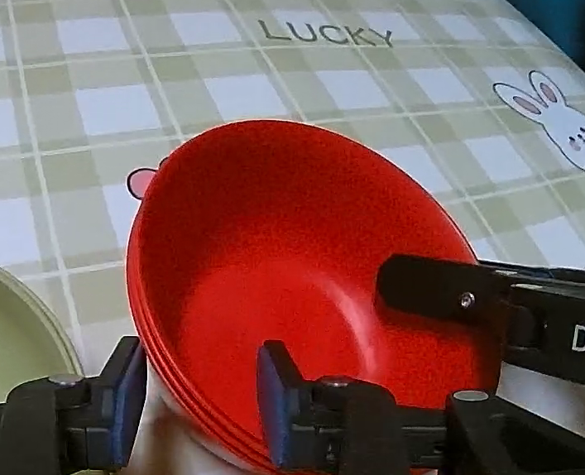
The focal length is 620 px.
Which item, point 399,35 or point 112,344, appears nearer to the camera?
point 112,344

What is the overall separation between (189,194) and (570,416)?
189 millimetres

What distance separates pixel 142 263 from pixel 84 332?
0.072 meters

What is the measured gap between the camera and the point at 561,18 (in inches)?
21.12

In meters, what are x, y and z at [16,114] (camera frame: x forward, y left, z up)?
(0.257, 0.124, 0.056)

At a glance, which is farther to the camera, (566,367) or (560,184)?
(560,184)

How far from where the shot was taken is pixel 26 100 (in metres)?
0.264

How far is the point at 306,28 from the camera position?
36.5 cm

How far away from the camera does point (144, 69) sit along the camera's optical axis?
29.9cm

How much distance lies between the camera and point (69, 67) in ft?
0.938

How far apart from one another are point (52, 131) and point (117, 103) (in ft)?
0.118

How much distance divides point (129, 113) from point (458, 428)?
0.230m

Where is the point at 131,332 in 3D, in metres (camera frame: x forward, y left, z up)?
(0.211, 0.056, -0.034)

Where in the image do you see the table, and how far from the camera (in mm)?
(126, 78), 292 mm

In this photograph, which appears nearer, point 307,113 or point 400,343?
point 400,343

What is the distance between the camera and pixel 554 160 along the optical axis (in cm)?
35.3

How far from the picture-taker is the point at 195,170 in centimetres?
17.7

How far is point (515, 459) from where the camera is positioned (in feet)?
0.279
